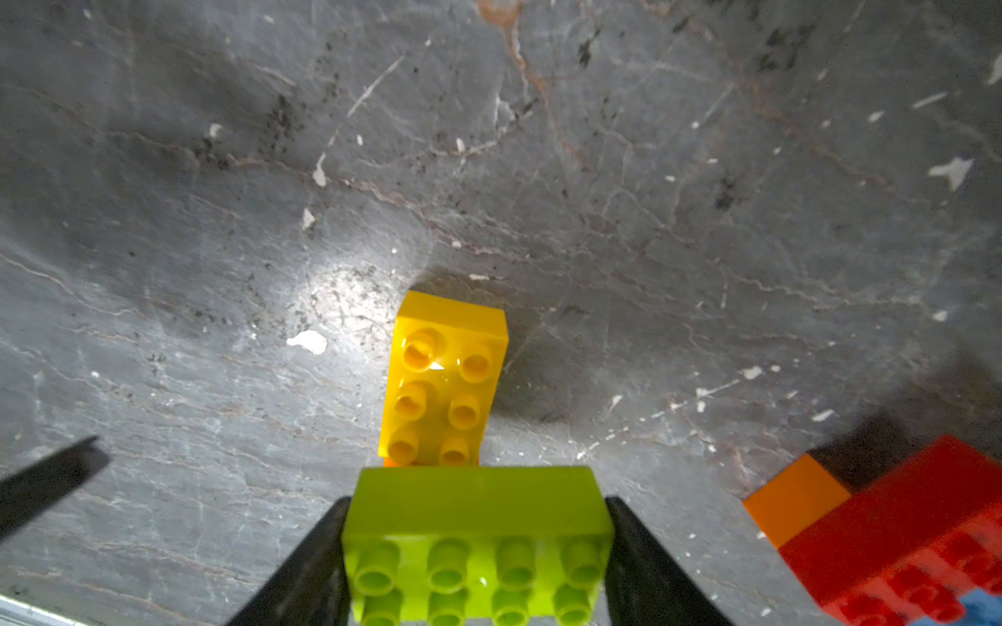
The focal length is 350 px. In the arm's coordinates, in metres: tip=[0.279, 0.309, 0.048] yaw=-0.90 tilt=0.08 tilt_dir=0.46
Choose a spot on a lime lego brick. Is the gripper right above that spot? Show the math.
Lime lego brick: pixel (464, 542)
Where the gripper would land: (486, 514)
Error right in the picture ≈ -0.005 m
Error up in the picture ≈ 0.003 m
Picture right, in the arm's axes = (cos(yaw), sin(yaw)) = (cos(-0.90), sin(-0.90)) = (0.622, -0.783)
Picture up, in the arm's axes = (-sin(yaw), cos(yaw)) = (0.783, 0.622)
Move = error right * picture right + error up * picture up = -0.005 * (0.622, -0.783) + 0.003 * (0.783, 0.622) = (-0.001, 0.006) m
Target = tip + move = (0.279, 0.309) + (-0.001, 0.006) = (0.278, 0.315) m
Length of the move = sqrt((-0.001)^2 + 0.006^2) = 0.006 m
Lined up (within 0.02 m)? 0.006 < 0.02, so yes
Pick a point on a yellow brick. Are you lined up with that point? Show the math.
Yellow brick: pixel (450, 337)
Where the gripper would land: (486, 514)
Error right in the picture ≈ -0.010 m
Error up in the picture ≈ 0.039 m
Picture right, in the arm's axes = (cos(yaw), sin(yaw)) = (cos(-0.90), sin(-0.90)) = (0.622, -0.783)
Picture up, in the arm's axes = (-sin(yaw), cos(yaw)) = (0.783, 0.622)
Move = error right * picture right + error up * picture up = -0.010 * (0.622, -0.783) + 0.039 * (0.783, 0.622) = (0.024, 0.032) m
Target = tip + move = (0.279, 0.309) + (0.024, 0.032) = (0.303, 0.341) m
Length of the move = sqrt(0.024^2 + 0.032^2) = 0.040 m
Lined up (within 0.02 m)? 0.040 >= 0.02, so no
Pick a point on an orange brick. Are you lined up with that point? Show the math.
Orange brick: pixel (805, 492)
Where the gripper would land: (486, 514)
Error right in the picture ≈ 0.123 m
Error up in the picture ≈ -0.026 m (measured parallel to the ground, though from here the point appears above the landing spot)
Picture right, in the arm's axes = (cos(yaw), sin(yaw)) = (cos(-0.90), sin(-0.90)) = (0.622, -0.783)
Picture up, in the arm's axes = (-sin(yaw), cos(yaw)) = (0.783, 0.622)
Move = error right * picture right + error up * picture up = 0.123 * (0.622, -0.783) + (-0.026) * (0.783, 0.622) = (0.056, -0.112) m
Target = tip + move = (0.279, 0.309) + (0.056, -0.112) = (0.335, 0.197) m
Length of the move = sqrt(0.056^2 + (-0.112)^2) = 0.125 m
Lined up (within 0.02 m)? 0.125 >= 0.02, so no
